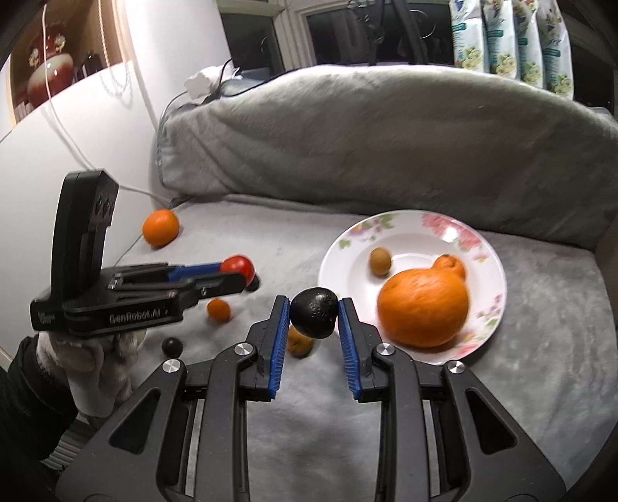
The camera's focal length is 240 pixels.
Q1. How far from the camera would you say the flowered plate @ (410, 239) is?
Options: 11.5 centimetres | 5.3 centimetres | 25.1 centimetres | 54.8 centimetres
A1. 25.1 centimetres

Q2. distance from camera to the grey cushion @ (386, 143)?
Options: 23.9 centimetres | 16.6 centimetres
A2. 23.9 centimetres

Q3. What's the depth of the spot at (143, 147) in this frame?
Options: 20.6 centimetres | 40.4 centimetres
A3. 40.4 centimetres

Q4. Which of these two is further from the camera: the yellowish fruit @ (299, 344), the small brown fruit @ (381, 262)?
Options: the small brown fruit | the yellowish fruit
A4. the small brown fruit

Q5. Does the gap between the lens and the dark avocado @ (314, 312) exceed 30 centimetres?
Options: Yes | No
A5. No

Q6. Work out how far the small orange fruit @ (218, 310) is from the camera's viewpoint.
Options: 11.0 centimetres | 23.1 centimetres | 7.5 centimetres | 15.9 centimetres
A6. 23.1 centimetres

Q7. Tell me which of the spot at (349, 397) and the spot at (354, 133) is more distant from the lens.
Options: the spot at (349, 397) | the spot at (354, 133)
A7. the spot at (354, 133)

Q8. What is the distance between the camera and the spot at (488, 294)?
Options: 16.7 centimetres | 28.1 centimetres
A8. 16.7 centimetres

